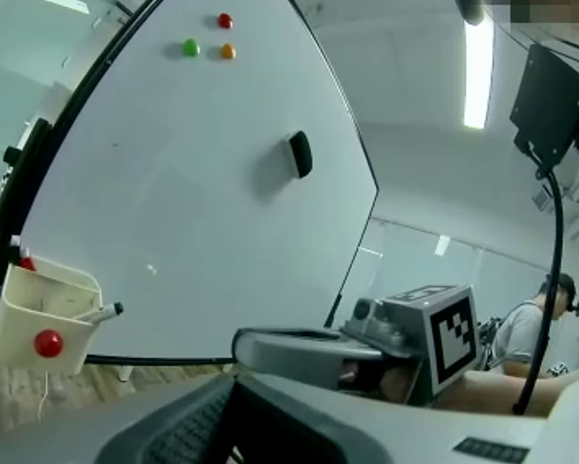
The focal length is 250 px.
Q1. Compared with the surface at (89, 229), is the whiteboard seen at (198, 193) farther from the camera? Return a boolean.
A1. True

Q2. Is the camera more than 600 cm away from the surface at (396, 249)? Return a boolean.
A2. False

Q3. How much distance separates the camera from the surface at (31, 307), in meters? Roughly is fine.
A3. 0.18

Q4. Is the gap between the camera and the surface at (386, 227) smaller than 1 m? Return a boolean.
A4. False

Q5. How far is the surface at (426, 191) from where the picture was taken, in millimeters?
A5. 3145

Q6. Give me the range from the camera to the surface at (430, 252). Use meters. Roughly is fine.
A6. 3.01

